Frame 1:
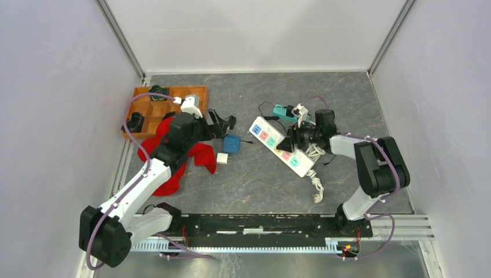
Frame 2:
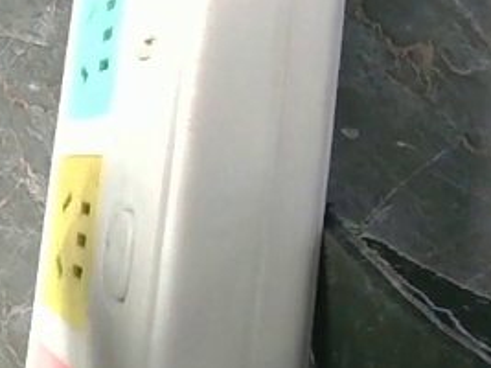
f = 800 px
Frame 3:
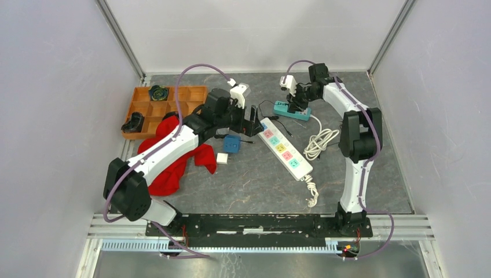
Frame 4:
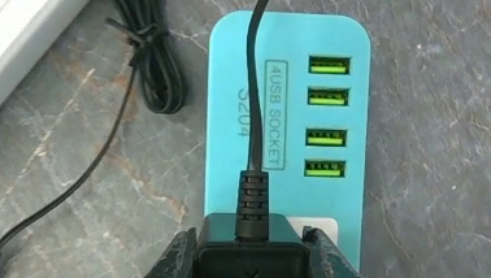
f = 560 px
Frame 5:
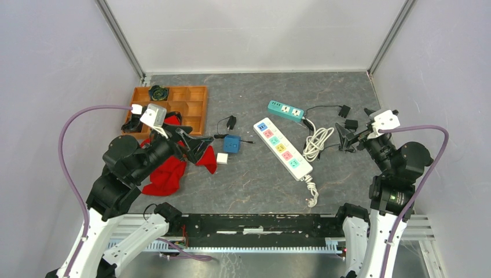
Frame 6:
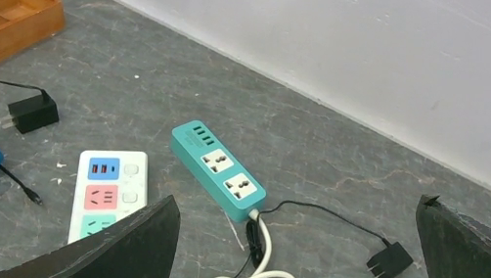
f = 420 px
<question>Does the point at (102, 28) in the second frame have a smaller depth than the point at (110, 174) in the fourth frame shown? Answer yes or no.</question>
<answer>yes</answer>
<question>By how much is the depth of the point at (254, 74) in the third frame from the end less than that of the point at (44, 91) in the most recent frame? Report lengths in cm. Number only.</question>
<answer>42.0</answer>
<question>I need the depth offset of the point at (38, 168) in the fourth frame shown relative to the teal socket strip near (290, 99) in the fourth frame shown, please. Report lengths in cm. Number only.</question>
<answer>3.8</answer>
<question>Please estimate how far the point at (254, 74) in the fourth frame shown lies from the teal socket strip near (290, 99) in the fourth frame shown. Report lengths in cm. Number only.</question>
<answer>1.3</answer>
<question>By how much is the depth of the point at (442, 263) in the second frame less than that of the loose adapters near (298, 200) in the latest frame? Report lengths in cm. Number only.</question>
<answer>41.7</answer>
